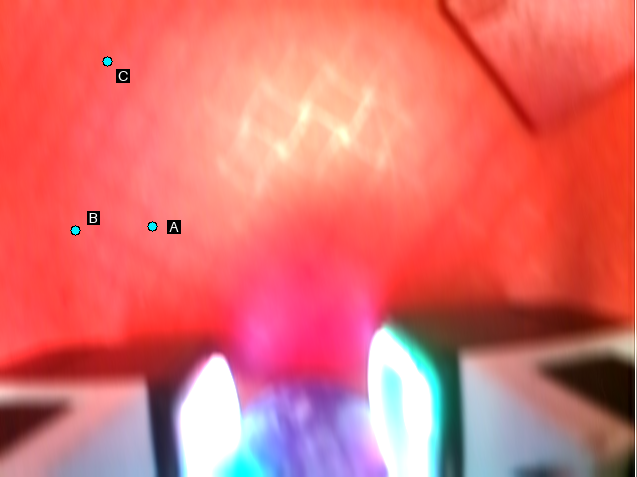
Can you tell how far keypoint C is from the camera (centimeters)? The camera is 6 centimetres from keypoint C.
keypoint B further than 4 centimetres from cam yes
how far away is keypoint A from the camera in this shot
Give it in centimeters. Its depth is about 6 centimetres.
